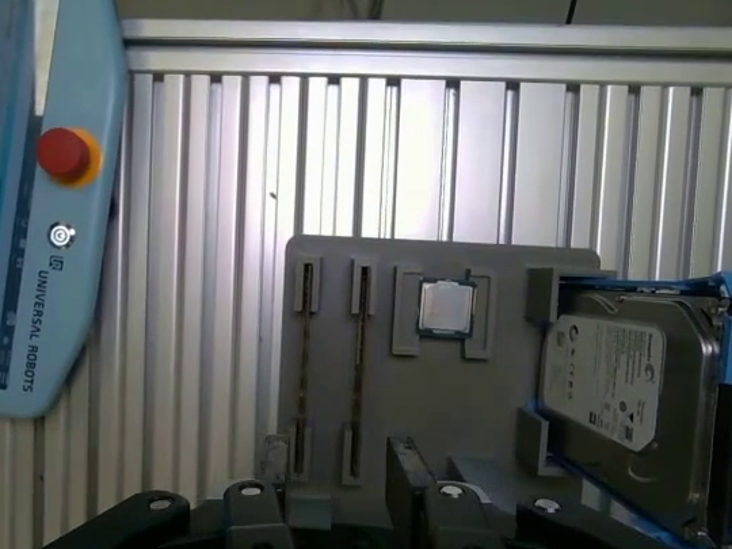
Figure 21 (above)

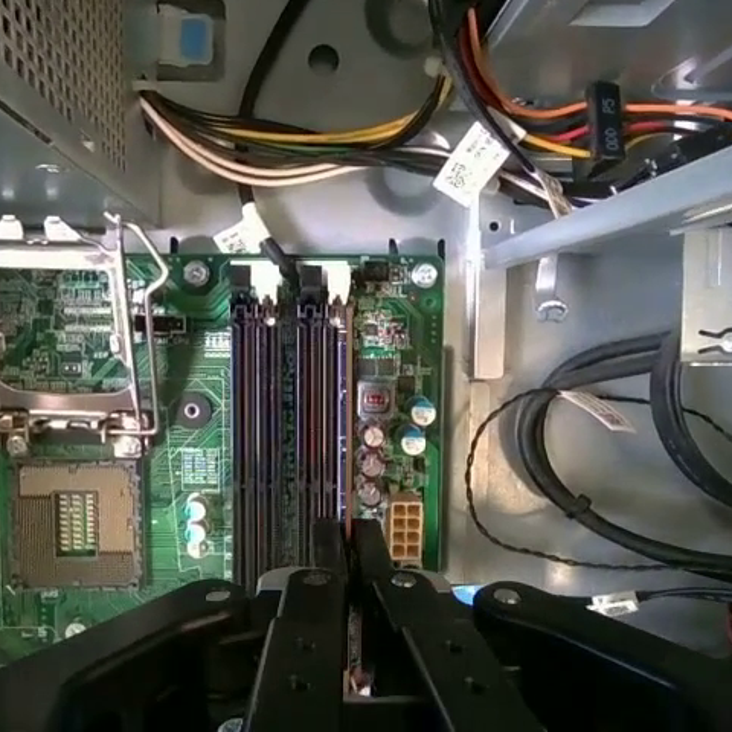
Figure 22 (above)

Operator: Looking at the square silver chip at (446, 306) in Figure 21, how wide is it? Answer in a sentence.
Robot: It's about 0.036 metres across.
